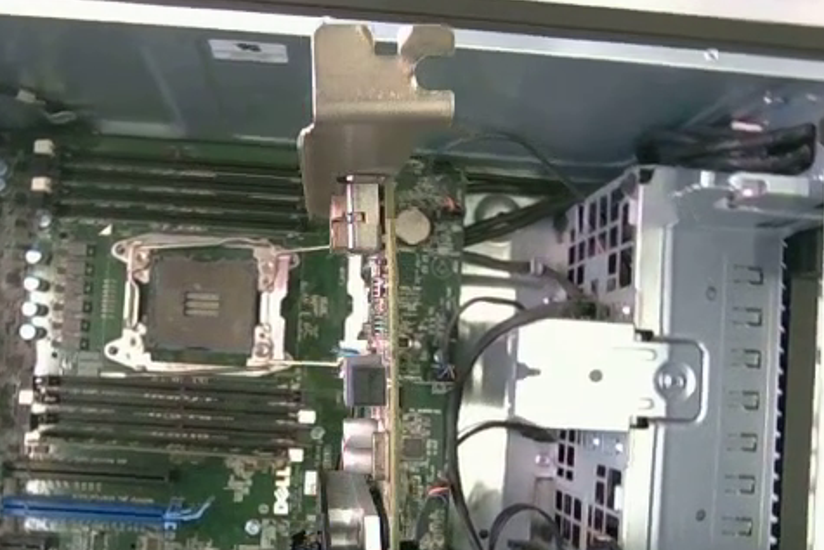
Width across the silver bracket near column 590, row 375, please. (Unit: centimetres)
~4.8 centimetres

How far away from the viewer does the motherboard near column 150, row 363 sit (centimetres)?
~37.6 centimetres

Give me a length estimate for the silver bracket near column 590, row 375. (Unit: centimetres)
~8.6 centimetres

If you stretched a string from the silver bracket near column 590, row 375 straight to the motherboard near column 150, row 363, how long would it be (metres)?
~0.227 metres

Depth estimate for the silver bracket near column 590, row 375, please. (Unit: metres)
~0.304 metres

